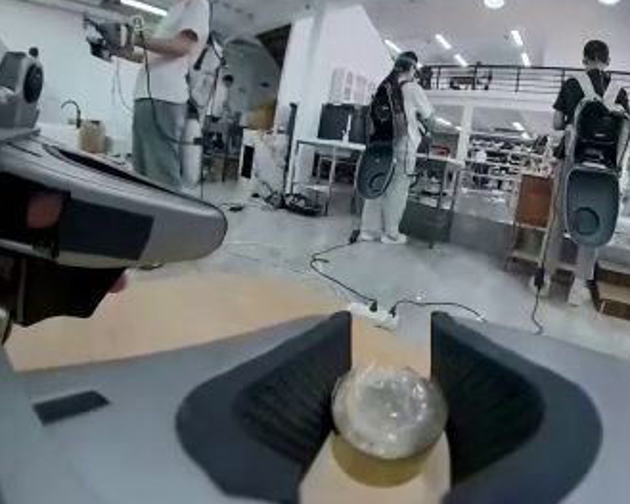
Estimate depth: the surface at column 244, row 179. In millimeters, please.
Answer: 3625 millimeters.
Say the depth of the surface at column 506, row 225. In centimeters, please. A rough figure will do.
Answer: 196 centimeters.
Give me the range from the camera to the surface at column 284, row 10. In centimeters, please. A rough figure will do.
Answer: 319 centimeters.
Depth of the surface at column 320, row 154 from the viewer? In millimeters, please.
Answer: 3350 millimeters.
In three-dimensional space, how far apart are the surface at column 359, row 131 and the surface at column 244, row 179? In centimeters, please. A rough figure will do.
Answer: 157 centimeters.
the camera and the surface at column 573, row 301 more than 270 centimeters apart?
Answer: No.
